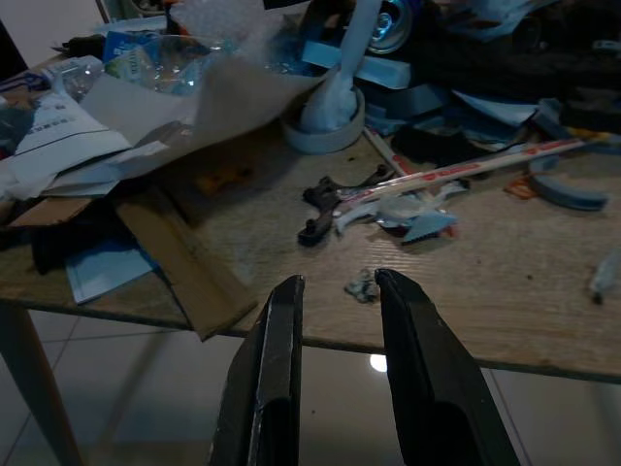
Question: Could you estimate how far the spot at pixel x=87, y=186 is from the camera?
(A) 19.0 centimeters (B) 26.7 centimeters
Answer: (B)

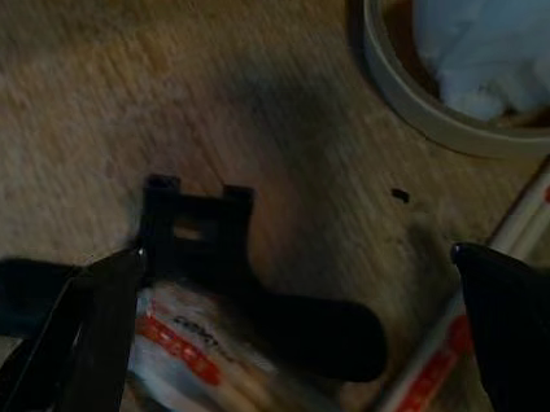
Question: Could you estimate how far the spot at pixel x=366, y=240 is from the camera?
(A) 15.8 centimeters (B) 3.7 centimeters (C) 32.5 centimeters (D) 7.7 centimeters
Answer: (A)

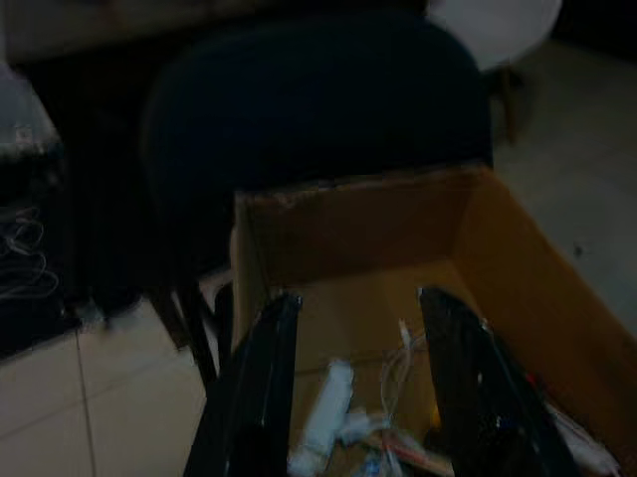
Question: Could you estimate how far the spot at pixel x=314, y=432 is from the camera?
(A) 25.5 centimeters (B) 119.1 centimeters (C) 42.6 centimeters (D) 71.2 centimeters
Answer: (C)

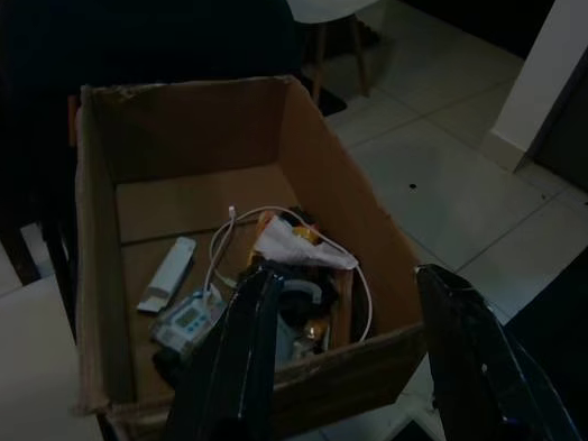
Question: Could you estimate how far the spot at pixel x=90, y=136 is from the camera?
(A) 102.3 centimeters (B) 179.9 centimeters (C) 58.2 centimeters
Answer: (C)

